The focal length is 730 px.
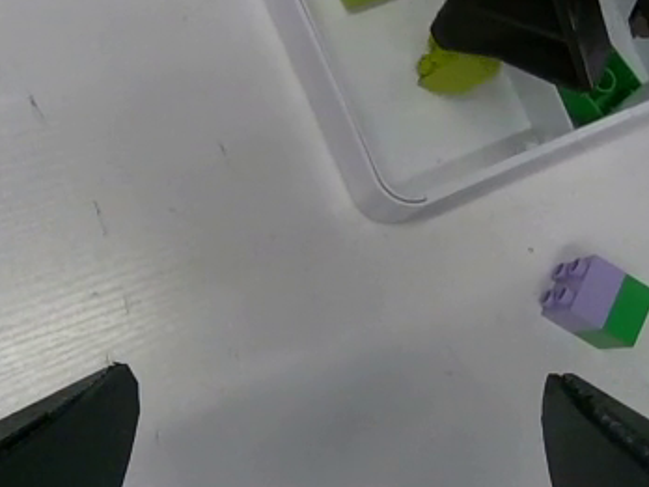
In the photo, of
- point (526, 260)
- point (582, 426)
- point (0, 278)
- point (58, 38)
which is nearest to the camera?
point (582, 426)

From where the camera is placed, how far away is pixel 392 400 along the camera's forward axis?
1.152 feet

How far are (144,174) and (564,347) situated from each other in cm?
22.7

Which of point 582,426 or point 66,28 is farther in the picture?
point 66,28

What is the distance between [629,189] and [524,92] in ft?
0.267

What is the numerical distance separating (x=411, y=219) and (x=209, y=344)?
0.117 meters

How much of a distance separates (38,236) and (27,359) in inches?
2.17

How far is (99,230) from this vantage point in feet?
1.116

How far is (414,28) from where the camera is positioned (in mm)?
381

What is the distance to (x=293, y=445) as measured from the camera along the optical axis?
339 millimetres

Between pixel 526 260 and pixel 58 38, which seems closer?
pixel 58 38

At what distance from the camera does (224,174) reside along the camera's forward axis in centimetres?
35.5

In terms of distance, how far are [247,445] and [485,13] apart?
21.2 cm

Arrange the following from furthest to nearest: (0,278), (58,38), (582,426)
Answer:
(58,38)
(0,278)
(582,426)

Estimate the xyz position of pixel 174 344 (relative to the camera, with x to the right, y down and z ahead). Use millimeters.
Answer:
(-69, 47, 337)

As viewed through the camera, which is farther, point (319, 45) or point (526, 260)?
point (526, 260)

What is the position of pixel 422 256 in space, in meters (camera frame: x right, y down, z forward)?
(0.050, 0.007, 0.366)

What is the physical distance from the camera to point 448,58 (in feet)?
1.169

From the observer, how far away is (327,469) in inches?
13.39

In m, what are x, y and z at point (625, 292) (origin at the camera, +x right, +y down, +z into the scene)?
(0.148, 0.024, 0.350)

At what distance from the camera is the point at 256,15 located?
1.216 feet

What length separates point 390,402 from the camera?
0.351 meters

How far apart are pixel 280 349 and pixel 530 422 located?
0.133 m
